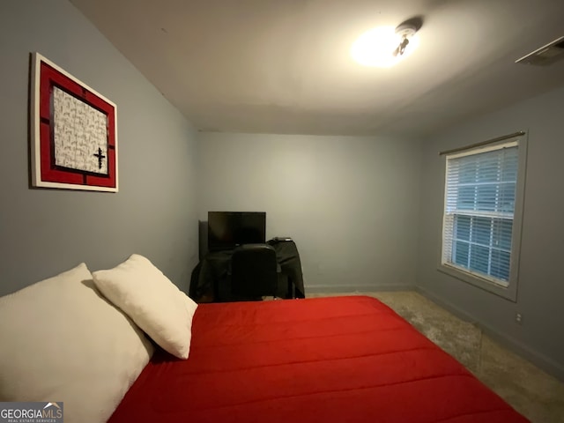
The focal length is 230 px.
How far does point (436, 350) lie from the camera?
1196 mm

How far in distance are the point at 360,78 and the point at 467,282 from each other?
2586 mm

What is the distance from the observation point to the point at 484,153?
102 inches

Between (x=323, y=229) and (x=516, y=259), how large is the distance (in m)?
2.06

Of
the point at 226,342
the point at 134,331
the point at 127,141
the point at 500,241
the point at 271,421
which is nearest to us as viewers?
the point at 271,421

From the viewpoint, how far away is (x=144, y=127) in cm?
181

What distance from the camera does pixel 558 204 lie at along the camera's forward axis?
1913 mm

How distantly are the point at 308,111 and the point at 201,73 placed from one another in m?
1.17

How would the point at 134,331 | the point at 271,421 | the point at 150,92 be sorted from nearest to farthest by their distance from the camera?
the point at 271,421, the point at 134,331, the point at 150,92

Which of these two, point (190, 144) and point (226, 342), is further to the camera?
point (190, 144)

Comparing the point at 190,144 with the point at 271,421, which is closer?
the point at 271,421

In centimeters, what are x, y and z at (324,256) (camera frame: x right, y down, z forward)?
(65, 67, 354)

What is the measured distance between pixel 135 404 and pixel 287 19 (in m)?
1.82

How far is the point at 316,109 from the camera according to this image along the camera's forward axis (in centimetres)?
246

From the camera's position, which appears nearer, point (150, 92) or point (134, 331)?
point (134, 331)

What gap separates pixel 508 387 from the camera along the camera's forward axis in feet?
5.74

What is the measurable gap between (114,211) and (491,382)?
117 inches

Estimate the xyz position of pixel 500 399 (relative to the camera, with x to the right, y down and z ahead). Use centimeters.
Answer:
(83, 72, 89)

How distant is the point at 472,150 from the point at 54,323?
12.0ft

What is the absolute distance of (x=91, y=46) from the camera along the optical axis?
1.26 meters

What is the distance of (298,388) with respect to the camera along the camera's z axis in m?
0.94

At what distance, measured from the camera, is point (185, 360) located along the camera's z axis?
1094 mm

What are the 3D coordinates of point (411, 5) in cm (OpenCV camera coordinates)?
(62, -98, 112)
